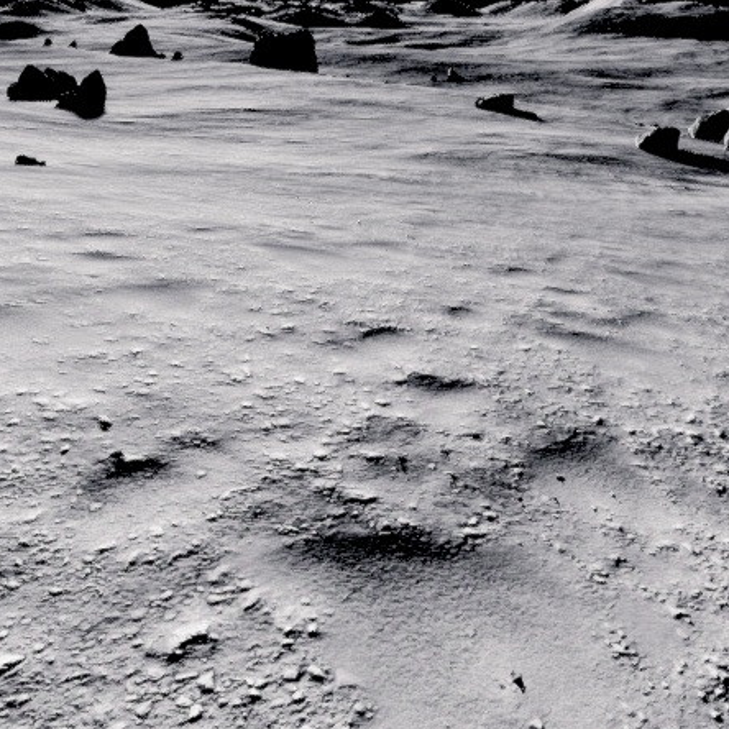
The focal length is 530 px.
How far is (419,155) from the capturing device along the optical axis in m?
22.9

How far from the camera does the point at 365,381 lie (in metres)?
4.12

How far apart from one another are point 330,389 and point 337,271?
3191 mm

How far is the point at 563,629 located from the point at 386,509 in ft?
3.33

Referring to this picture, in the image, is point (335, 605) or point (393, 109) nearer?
point (335, 605)

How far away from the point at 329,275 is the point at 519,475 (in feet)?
13.4

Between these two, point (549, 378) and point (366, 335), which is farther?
point (366, 335)

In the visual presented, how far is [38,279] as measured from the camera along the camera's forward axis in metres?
5.11

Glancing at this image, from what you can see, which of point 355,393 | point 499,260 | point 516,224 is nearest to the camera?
point 355,393

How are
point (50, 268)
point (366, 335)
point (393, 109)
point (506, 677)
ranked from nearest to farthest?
1. point (506, 677)
2. point (366, 335)
3. point (50, 268)
4. point (393, 109)

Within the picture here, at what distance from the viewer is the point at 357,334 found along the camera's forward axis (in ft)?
16.3

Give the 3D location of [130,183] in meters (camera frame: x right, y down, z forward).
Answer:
(-5.16, -3.99, 12.17)

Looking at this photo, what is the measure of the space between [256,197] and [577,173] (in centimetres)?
1464

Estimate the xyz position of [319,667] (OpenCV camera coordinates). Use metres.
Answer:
(-0.16, 1.12, 1.88)

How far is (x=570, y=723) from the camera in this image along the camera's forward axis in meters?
1.82

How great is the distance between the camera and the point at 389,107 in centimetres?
3963

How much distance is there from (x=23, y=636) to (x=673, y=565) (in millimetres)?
2959

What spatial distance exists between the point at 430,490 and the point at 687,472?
195 cm

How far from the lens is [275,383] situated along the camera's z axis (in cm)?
391

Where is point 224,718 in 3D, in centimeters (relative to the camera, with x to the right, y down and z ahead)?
(-46, 116, 168)

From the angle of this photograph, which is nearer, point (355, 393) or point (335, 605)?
point (335, 605)

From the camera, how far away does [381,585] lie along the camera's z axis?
2.27m

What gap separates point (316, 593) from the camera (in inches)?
85.9
